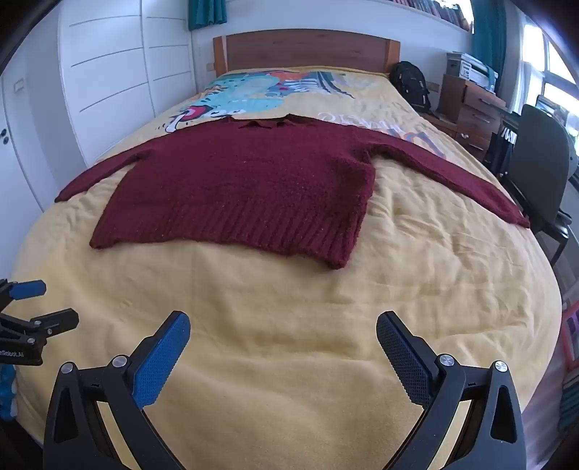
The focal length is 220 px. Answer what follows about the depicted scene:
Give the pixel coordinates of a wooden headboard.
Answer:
(308, 50)

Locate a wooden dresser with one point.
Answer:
(470, 108)

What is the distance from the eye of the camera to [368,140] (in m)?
0.462

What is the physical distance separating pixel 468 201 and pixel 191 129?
28.04 inches

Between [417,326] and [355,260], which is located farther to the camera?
[355,260]

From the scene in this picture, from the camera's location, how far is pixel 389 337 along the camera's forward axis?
8.8cm

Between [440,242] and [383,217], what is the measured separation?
9.5cm

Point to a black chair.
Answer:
(539, 173)

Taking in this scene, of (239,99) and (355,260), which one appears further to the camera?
(239,99)

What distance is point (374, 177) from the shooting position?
327 millimetres

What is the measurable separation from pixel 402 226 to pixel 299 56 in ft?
6.008

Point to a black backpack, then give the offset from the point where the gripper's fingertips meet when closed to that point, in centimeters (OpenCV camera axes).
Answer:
(410, 84), offset (97.3, -128.9, 105.0)

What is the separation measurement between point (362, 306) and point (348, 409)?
10.5 cm

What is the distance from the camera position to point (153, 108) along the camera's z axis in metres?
1.208

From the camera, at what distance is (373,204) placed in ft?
0.997

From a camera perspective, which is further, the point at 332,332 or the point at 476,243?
the point at 476,243

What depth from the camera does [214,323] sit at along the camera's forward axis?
0.685ft

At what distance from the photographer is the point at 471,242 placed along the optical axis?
10.11 inches

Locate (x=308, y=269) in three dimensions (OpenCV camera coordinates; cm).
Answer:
(2.6, 2.4, 24.1)

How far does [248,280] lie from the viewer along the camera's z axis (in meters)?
0.236

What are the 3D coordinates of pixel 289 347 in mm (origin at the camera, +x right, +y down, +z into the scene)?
(5, 92, 190)
